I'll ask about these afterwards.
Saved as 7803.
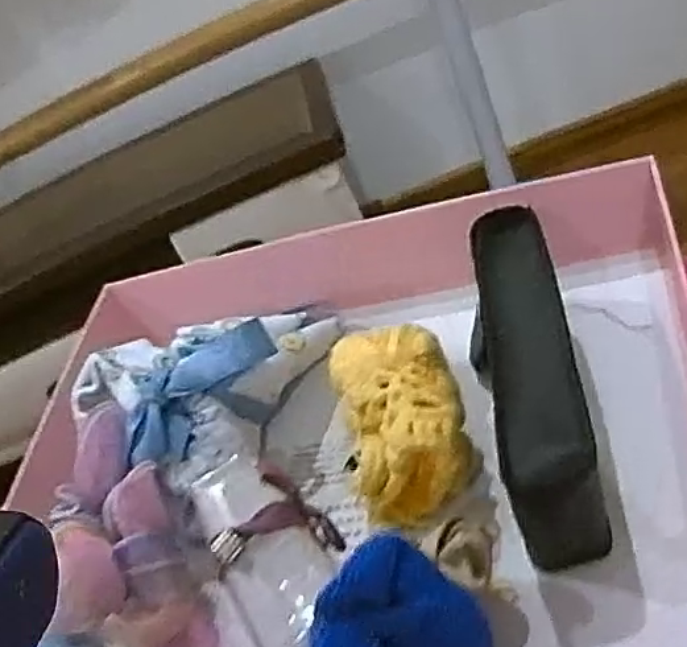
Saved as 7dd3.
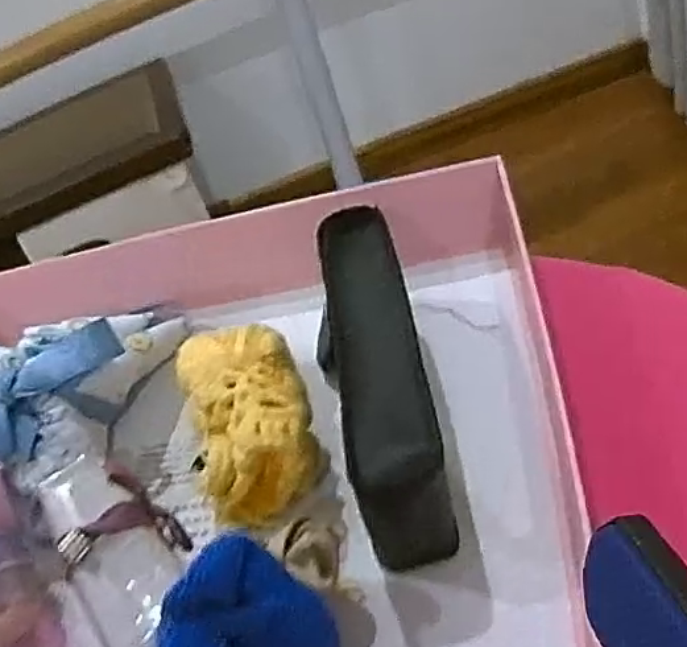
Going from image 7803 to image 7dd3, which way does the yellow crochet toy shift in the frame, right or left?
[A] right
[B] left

[B]

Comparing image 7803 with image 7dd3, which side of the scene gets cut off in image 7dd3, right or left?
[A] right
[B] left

[B]

